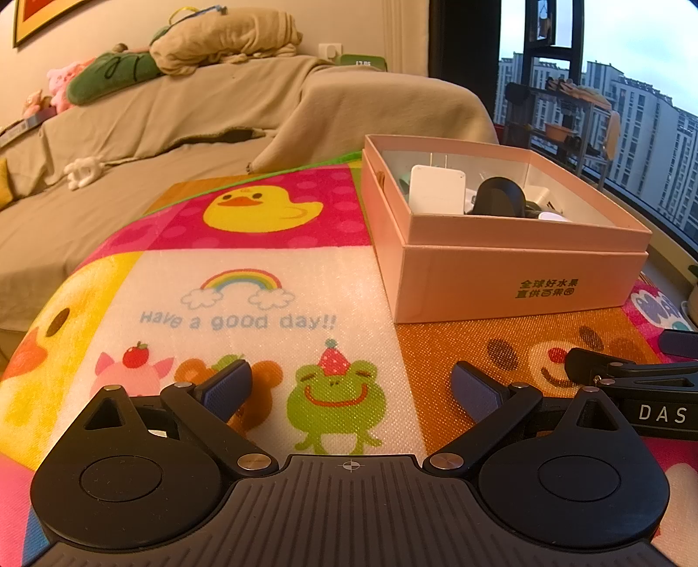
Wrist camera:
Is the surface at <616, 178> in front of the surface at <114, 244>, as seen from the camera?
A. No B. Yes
A
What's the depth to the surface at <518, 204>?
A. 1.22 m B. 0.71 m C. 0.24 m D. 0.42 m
C
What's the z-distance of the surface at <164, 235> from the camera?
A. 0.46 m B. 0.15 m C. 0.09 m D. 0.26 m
D
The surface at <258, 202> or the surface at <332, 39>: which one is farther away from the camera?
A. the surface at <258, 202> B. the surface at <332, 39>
B
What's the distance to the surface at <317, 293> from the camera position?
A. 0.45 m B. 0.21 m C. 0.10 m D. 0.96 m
B
